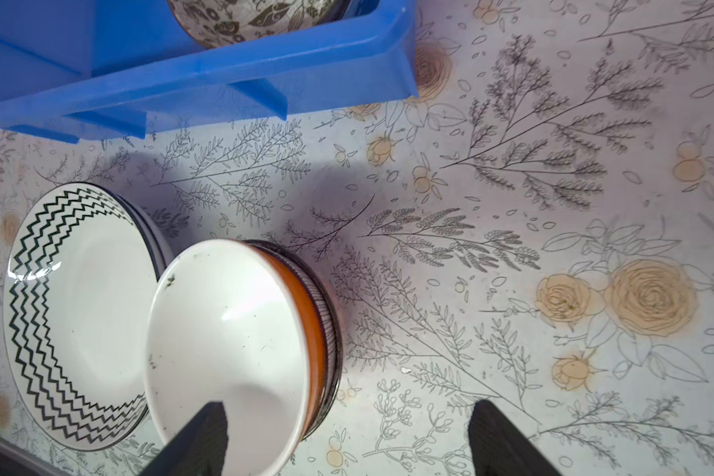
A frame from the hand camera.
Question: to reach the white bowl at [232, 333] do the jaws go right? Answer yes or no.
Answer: No.

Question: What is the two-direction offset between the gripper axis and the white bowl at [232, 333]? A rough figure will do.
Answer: Move 0.07 m left and 0.07 m down.

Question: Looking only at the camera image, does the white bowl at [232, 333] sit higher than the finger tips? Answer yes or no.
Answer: Yes.

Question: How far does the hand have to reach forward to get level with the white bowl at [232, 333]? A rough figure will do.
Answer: 0.11 m more.

